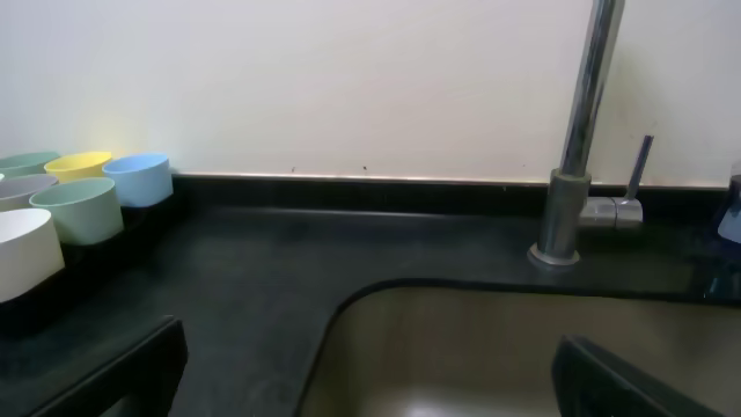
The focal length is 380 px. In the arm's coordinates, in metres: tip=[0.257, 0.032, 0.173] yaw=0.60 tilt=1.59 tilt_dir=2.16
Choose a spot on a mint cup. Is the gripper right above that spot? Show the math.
Mint cup: pixel (81, 202)
Going straight down, the gripper lands: below the picture
Offset right in the picture ≈ -0.300 m
Offset up in the picture ≈ 0.268 m
Picture right, in the arm's axes = (cos(yaw), sin(yaw)) = (cos(0.60), sin(0.60)) = (0.825, 0.565)
Picture up, in the arm's axes = (-sin(yaw), cos(yaw)) = (-0.565, 0.825)
Move = offset right · picture right + offset up · picture up = -0.300 · (0.825, 0.565) + 0.268 · (-0.565, 0.825) = (-0.399, 0.052) m
Goal = tip + move = (0.257, 0.032) + (-0.399, 0.052) = (-0.142, 0.084) m
Length of the move = √((-0.399)² + 0.052²) = 0.402 m
Lined up (within 0.02 m)? 0.402 ≥ 0.02, so no
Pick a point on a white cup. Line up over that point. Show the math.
White cup: pixel (31, 260)
Going straight down, the gripper lands: below the picture
Offset right in the picture ≈ -0.305 m
Offset up in the picture ≈ 0.199 m
Picture right, in the arm's axes = (cos(yaw), sin(yaw)) = (cos(0.60), sin(0.60)) = (0.825, 0.565)
Picture up, in the arm's axes = (-sin(yaw), cos(yaw)) = (-0.565, 0.825)
Move = offset right · picture right + offset up · picture up = -0.305 · (0.825, 0.565) + 0.199 · (-0.565, 0.825) = (-0.364, -0.008) m
Goal = tip + move = (0.257, 0.032) + (-0.364, -0.008) = (-0.107, 0.024) m
Length of the move = √((-0.364)² + (-0.008)²) = 0.364 m
Already lined up (within 0.02 m)? 0.364 ≥ 0.02, so no
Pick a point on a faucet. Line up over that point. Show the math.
Faucet: pixel (574, 210)
Going straight down, the gripper lands: below the picture
Offset right in the picture ≈ 0.189 m
Offset up in the picture ≈ 0.258 m
Picture right, in the arm's axes = (cos(yaw), sin(yaw)) = (cos(0.60), sin(0.60)) = (0.825, 0.565)
Picture up, in the arm's axes = (-sin(yaw), cos(yaw)) = (-0.565, 0.825)
Move = offset right · picture right + offset up · picture up = 0.189 · (0.825, 0.565) + 0.258 · (-0.565, 0.825) = (0.010, 0.320) m
Goal = tip + move = (0.257, 0.032) + (0.010, 0.320) = (0.267, 0.352) m
Length of the move = √(0.010² + 0.320²) = 0.320 m
Already lined up (within 0.02 m)? 0.320 ≥ 0.02, so no
